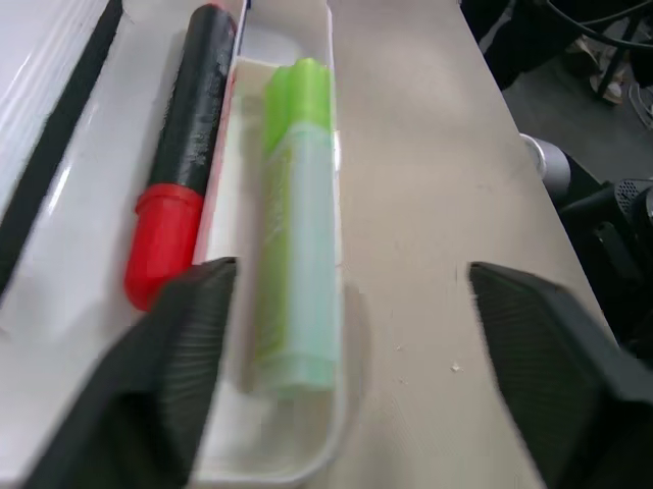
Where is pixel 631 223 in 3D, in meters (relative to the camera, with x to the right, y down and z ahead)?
(0.211, -0.017, 0.274)

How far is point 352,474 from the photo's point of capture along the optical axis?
9.7 centimetres

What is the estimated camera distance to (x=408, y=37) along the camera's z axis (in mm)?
218

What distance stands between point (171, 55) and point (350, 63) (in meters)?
0.08

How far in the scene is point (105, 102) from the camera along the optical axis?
5.29 inches

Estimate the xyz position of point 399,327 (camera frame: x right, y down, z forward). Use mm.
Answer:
(23, 25, 125)

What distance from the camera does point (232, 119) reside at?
0.474ft

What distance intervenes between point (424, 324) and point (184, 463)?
8.4cm

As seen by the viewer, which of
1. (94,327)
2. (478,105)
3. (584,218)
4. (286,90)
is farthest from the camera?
(584,218)

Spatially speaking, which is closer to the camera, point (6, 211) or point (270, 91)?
point (6, 211)

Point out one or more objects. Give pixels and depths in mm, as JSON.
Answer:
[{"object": "green marker", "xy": [296, 255], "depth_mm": 107}, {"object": "red cap", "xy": [163, 239], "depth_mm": 105}]

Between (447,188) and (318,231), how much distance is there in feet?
0.25

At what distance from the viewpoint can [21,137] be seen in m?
0.11

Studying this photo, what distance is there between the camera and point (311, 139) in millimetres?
126

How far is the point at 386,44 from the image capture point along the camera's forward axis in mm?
208

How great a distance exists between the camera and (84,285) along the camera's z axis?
0.10m

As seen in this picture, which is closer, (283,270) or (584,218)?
(283,270)

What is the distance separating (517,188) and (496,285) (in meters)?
0.10
